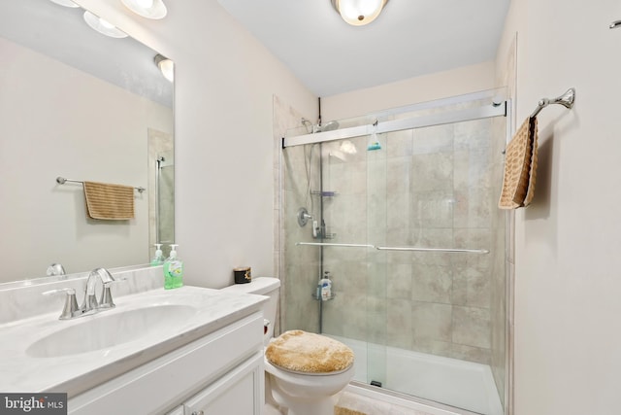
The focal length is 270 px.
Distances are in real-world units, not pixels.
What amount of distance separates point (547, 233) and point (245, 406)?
1.23m

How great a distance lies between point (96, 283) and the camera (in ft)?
3.31

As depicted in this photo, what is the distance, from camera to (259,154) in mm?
2064

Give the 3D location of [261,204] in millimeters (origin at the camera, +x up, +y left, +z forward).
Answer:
(22, 370, 2070)

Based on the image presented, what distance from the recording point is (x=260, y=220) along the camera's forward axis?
2059mm

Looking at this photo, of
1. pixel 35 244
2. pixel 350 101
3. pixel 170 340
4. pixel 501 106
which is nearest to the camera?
pixel 170 340

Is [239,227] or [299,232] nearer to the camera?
[239,227]

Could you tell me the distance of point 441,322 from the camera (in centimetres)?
228

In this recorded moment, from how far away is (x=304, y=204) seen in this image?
2.46 metres

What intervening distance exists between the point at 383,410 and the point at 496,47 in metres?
2.67

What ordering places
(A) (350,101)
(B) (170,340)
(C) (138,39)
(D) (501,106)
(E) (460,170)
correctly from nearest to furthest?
1. (B) (170,340)
2. (C) (138,39)
3. (D) (501,106)
4. (E) (460,170)
5. (A) (350,101)

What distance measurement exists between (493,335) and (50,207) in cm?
269

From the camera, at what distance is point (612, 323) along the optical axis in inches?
22.1

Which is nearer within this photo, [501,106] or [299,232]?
[501,106]

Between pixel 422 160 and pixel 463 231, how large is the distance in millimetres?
651

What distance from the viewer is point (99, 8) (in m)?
1.12

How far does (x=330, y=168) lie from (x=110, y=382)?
209cm

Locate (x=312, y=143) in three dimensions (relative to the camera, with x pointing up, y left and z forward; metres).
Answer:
(0.55, -0.02, 2.36)

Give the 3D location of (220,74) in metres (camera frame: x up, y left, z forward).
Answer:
(0.83, 0.56, 1.72)

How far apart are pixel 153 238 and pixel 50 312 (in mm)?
449

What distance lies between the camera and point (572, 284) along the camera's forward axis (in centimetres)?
74

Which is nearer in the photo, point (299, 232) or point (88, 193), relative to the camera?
point (88, 193)

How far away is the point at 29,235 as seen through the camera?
3.03 ft
